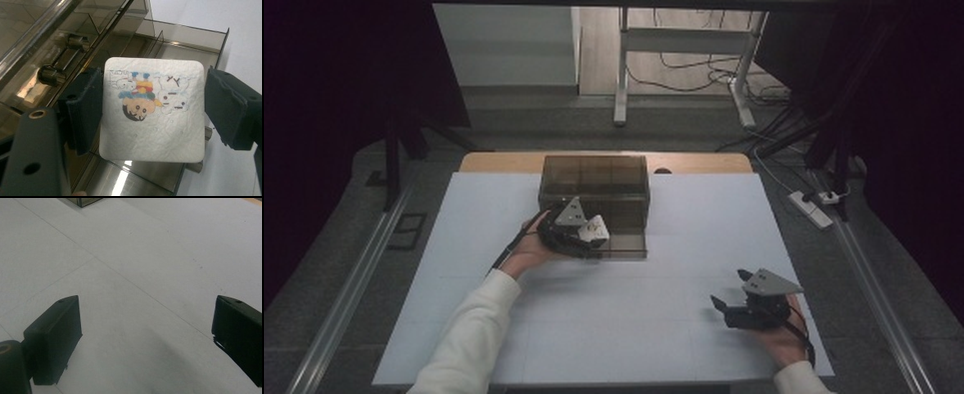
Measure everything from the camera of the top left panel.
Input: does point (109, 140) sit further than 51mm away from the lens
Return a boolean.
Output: true
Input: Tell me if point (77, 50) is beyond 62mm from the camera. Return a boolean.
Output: true
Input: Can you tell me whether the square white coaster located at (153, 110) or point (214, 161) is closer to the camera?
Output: the square white coaster located at (153, 110)
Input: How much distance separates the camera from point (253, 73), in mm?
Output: about 163mm
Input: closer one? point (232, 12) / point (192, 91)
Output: point (192, 91)
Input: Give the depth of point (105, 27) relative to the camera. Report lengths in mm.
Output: about 131mm
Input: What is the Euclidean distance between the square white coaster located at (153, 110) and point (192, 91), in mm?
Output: about 22mm
